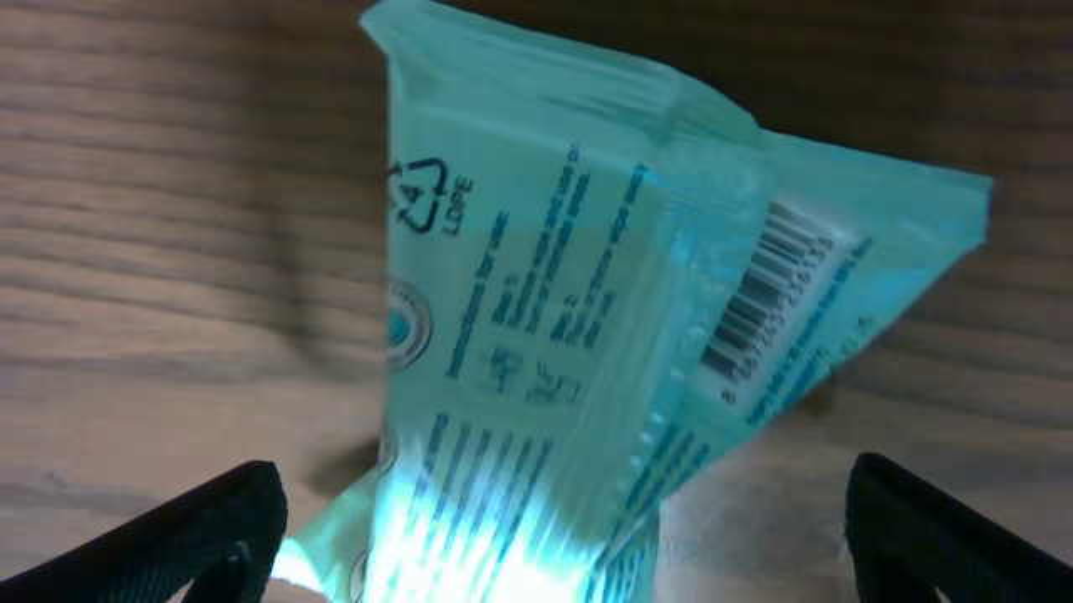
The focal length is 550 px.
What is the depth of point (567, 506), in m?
0.078
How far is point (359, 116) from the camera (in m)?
0.097
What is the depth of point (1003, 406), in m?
0.101
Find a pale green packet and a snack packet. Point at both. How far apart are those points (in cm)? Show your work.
Pale green packet: pixel (877, 218), depth ≈ 6.9 cm
Snack packet: pixel (579, 175), depth ≈ 6.5 cm
Difference across the image ≈ 3.9 cm
Depth difference = 6.9 − 6.5 = 0.4 cm
Total distance = √(difference across the image² + depth difference²) = √(3.9² + 0.4²) = 3.9 cm
